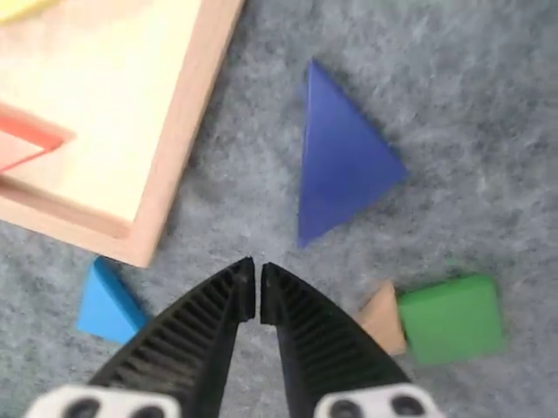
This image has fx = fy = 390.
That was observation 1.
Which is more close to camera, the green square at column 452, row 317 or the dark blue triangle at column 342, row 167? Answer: The dark blue triangle
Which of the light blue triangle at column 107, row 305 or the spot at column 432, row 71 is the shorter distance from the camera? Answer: The spot at column 432, row 71
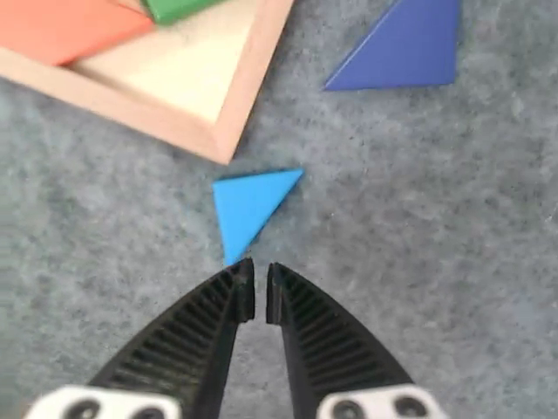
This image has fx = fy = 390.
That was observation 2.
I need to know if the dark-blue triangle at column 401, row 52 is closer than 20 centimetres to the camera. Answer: Yes
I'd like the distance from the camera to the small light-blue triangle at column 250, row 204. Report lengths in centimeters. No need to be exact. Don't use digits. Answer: Fifteen centimetres
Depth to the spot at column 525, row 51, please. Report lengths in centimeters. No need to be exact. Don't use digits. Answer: Fifteen centimetres
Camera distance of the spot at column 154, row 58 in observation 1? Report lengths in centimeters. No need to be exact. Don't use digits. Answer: Twelve centimetres
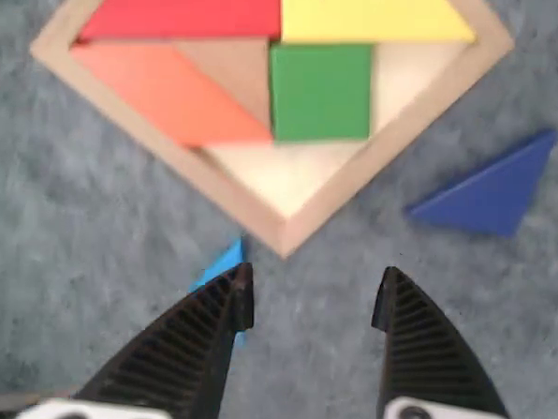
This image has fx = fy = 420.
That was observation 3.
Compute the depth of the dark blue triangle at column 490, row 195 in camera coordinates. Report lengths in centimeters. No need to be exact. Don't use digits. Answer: Eighteen centimetres
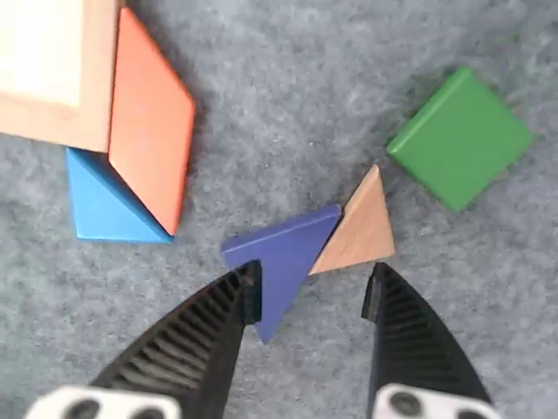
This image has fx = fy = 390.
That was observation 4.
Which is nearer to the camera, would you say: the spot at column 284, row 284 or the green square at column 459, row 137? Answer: The green square at column 459, row 137
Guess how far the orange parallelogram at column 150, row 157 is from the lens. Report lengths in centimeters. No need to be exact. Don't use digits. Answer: Fourteen centimetres
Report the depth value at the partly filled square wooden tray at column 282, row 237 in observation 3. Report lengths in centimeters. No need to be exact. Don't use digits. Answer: Eighteen centimetres
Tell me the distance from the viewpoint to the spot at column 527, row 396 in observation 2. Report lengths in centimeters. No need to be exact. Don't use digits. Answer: Twenty centimetres
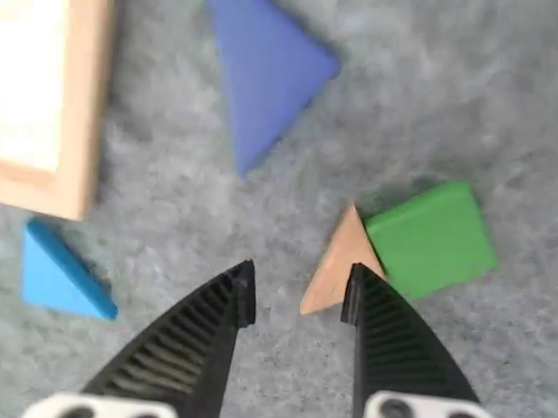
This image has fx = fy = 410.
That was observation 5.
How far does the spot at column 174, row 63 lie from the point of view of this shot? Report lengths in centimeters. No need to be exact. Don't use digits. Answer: Thirteen centimetres
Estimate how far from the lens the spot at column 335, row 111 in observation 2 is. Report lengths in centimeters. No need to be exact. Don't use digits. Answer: Fifteen centimetres
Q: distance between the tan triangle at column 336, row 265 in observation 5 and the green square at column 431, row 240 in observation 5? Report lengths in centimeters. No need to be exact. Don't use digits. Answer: Three centimetres
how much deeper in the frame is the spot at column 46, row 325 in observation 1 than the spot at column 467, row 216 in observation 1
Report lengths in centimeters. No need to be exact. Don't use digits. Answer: Three centimetres
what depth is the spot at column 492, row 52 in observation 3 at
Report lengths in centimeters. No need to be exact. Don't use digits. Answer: Sixteen centimetres
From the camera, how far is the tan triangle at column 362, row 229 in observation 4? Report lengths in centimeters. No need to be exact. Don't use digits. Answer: Fifteen centimetres
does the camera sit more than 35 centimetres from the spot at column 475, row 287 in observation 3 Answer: No
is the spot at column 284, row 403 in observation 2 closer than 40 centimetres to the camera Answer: Yes
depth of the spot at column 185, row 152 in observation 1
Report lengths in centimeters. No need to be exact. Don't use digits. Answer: Thirteen centimetres
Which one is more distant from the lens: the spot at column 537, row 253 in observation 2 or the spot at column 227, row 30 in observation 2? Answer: The spot at column 537, row 253 in observation 2
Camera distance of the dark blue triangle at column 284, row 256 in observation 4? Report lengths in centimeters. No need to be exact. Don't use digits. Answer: Fifteen centimetres
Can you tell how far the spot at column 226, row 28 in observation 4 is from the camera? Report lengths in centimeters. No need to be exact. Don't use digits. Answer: Thirteen centimetres
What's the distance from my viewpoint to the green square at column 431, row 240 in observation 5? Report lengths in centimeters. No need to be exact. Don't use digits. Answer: Fourteen centimetres
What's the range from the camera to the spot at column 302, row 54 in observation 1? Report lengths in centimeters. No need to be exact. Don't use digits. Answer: Twelve centimetres
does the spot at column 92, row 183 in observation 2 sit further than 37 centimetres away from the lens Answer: No
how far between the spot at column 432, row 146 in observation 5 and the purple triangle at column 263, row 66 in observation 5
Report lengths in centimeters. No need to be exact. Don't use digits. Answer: Six centimetres
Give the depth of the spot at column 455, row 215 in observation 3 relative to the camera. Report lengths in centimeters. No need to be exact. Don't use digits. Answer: Eighteen centimetres
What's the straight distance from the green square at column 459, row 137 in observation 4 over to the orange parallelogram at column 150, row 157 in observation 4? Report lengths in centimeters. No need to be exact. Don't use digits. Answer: Eleven centimetres
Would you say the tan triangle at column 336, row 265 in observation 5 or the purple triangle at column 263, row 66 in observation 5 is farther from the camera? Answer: The tan triangle
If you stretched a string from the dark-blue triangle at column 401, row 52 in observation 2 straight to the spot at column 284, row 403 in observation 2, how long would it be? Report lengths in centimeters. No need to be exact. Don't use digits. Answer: Sixteen centimetres
